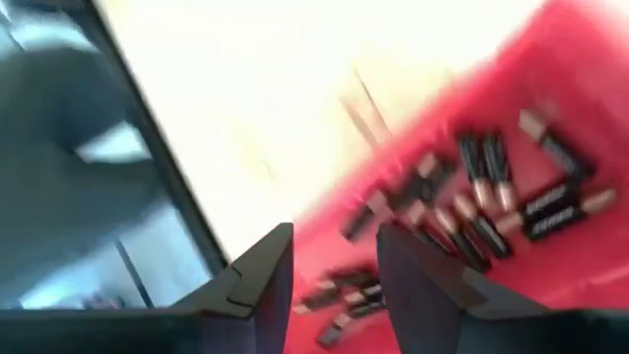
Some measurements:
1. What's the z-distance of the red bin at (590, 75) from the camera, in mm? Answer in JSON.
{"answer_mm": 157}
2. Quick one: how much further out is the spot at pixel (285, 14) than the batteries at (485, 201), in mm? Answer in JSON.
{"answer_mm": 32}
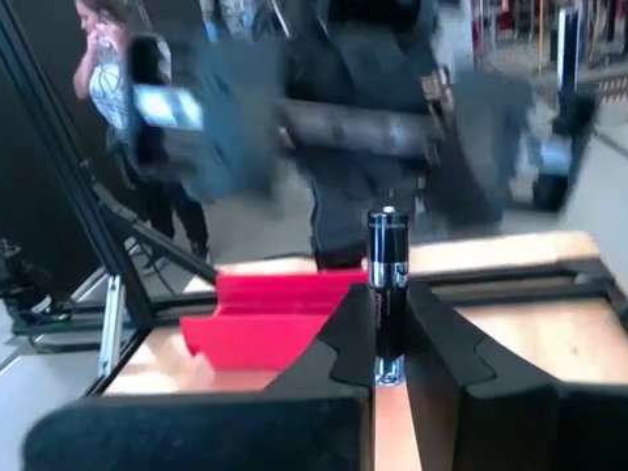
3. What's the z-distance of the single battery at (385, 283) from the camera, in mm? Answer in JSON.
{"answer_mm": 102}
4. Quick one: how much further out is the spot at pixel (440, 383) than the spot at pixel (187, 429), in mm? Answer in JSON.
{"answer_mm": 34}
